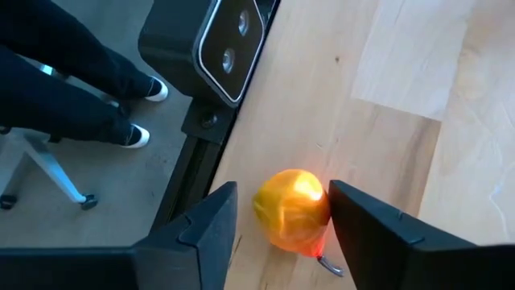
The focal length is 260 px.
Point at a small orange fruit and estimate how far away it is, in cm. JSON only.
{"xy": [291, 211], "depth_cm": 9.4}
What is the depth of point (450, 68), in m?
0.122
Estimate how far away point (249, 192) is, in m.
0.122
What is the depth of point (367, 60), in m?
0.128
